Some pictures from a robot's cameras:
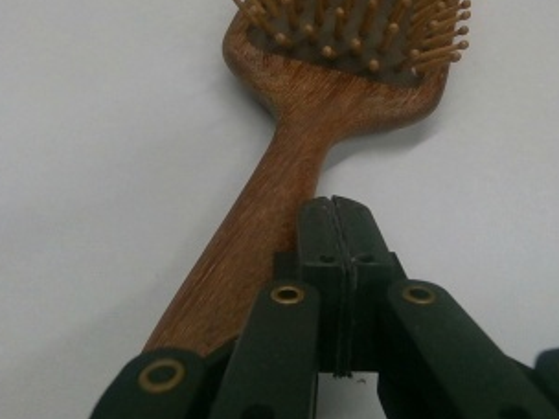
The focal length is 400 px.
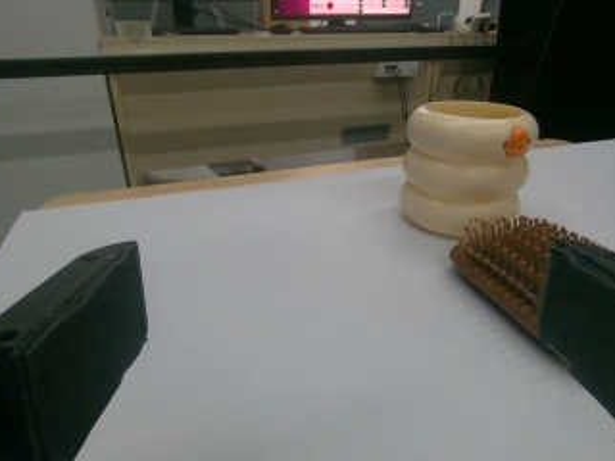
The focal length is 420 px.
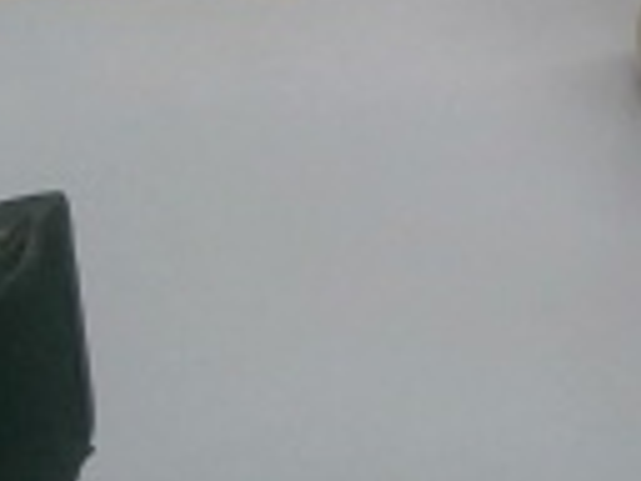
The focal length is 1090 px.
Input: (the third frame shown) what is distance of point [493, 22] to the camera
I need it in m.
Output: Point [493, 22] has a depth from the camera of 0.384m.
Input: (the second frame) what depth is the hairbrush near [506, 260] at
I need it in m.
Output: Along the camera's viewing axis, the hairbrush near [506, 260] is 0.274m out.
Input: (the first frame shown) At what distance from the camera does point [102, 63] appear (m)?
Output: The depth of point [102, 63] is 0.156m.
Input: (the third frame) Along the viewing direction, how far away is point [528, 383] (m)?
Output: Measured from the camera, point [528, 383] is 0.227m away.
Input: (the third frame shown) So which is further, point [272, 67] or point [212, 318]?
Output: Of the two, point [272, 67] and point [212, 318], the farther is point [272, 67].
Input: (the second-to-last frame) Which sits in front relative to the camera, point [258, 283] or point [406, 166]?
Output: Out of point [258, 283] and point [406, 166], closest to the camera is point [258, 283].
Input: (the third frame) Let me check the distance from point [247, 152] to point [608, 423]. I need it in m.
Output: Straight-line distance, point [247, 152] to point [608, 423]: 0.135m.
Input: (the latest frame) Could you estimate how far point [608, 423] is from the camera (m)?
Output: Seen from the camera, point [608, 423] lies at a depth of 0.216m.
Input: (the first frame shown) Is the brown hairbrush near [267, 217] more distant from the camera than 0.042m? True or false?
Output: True
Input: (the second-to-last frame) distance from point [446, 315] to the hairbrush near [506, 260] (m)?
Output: The real-world distance between point [446, 315] and the hairbrush near [506, 260] is approximately 0.056m.
